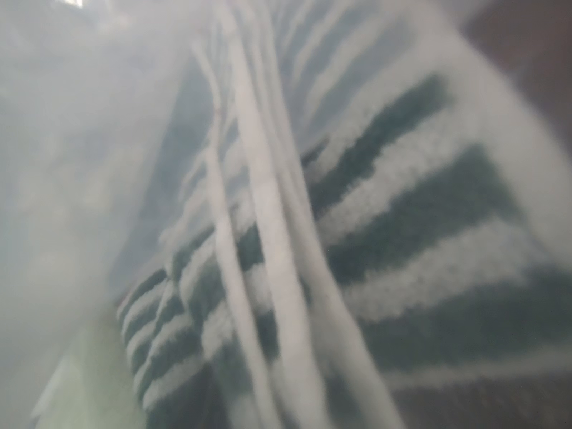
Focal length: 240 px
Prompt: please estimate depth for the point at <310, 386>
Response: ~75 mm.

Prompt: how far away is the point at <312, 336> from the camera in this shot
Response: ~85 mm.

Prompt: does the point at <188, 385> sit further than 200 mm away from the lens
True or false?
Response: False.

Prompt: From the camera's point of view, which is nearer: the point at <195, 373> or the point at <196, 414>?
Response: The point at <196, 414>.

